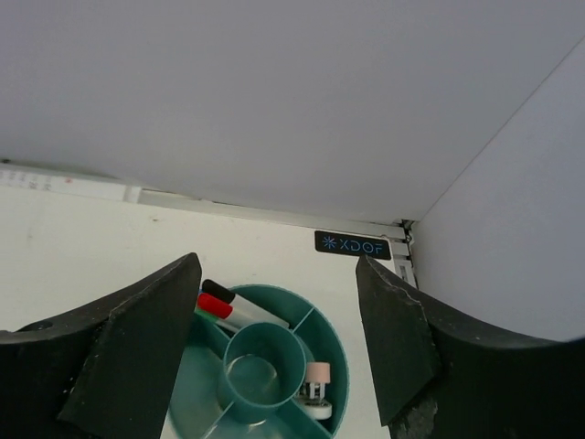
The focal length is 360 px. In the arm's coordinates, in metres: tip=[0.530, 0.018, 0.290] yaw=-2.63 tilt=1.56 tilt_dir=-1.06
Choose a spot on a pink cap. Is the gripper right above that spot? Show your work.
Pink cap: at (317, 370)
Spot straight below the gripper: (231, 405)
Error right in the image ≈ 0.062 m
Error up in the image ≈ 0.010 m
Image right, in the arm's axes = (cos(yaw), sin(yaw)) = (cos(-2.63), sin(-2.63)) = (-0.872, -0.490)
Image up, in the arm's axes = (-sin(yaw), cos(yaw)) = (0.490, -0.872)
Move = error right · image right + error up · image up = 0.062 · (-0.872, -0.490) + 0.010 · (0.490, -0.872) = (-0.049, -0.039) m
Target = tip + move = (0.530, 0.018) + (-0.049, -0.039) = (0.481, -0.021) m
Distance to move = √((-0.049)² + (-0.039)²) = 0.063 m
Lined up (within 0.02 m)? 0.063 ≥ 0.02, so no
